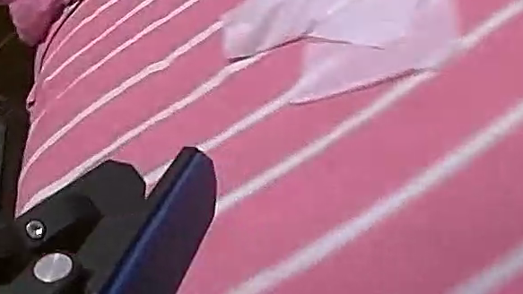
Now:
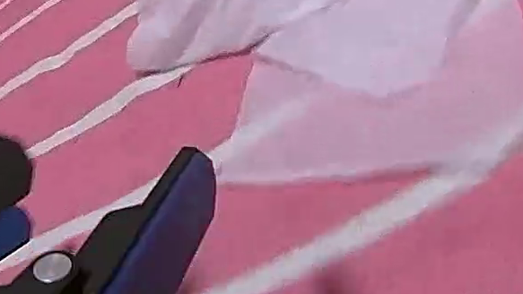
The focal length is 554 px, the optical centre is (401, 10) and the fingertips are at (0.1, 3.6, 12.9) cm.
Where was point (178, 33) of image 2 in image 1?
[258, 32]
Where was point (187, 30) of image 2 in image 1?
[264, 29]
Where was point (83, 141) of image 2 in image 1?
[195, 105]
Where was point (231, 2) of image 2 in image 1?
[291, 9]
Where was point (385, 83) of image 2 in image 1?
[383, 39]
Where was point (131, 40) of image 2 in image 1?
[225, 40]
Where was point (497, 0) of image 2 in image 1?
out of view
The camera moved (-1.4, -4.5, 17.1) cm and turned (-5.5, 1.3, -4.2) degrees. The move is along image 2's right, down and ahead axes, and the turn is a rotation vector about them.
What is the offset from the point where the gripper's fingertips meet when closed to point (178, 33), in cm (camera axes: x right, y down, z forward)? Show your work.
Match in image 1: (258, 32)
Lens distortion: too large to triangulate
Depth by eye ~ 25.3 cm
Right of the camera ~ -10.8 cm
Down from the camera ~ 1.1 cm
Offset = (right, down, depth) - fingertips = (-10.8, 1.1, 25.3) - (0.1, 3.6, 12.9) = (-10.9, -2.5, 12.4) cm
Would the fingertips close on that exact spot? no
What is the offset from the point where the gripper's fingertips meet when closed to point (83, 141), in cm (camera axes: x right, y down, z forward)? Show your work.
Match in image 1: (195, 105)
Lens distortion: too large to triangulate
Depth by eye ~ 24.2 cm
Right of the camera ~ -16.1 cm
Down from the camera ~ 6.6 cm
Offset = (right, down, depth) - fingertips = (-16.1, 6.6, 24.2) - (0.1, 3.6, 12.9) = (-16.2, 3.0, 11.3) cm
Would the fingertips close on that exact spot? no
